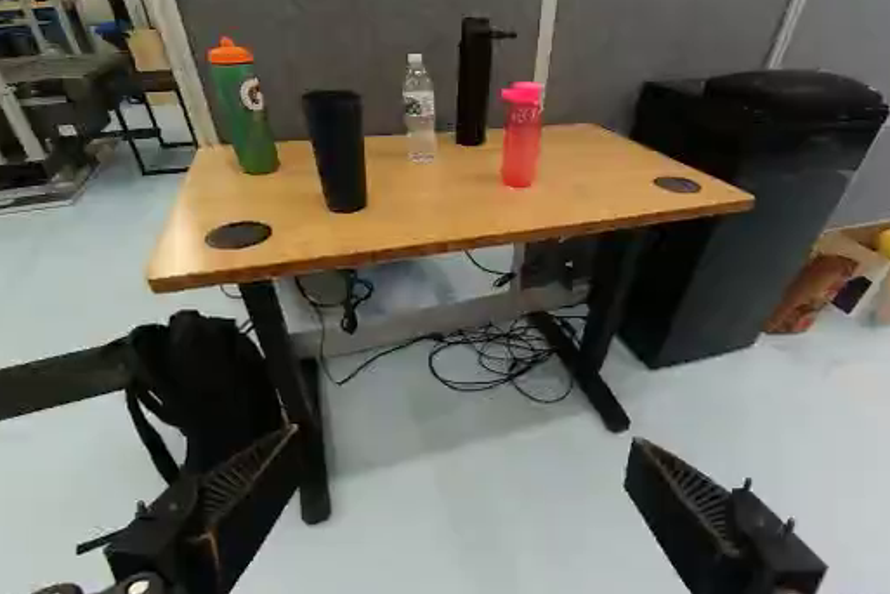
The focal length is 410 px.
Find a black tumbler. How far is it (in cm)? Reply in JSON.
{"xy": [337, 151], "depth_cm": 69.5}
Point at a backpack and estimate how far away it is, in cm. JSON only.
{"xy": [203, 386], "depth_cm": 95.7}
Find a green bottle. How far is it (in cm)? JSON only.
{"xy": [243, 112], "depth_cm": 78.5}
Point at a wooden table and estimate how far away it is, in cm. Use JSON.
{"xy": [431, 216], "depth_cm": 75.6}
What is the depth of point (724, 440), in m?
1.250
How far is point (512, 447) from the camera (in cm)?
118.9
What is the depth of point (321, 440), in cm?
113.1
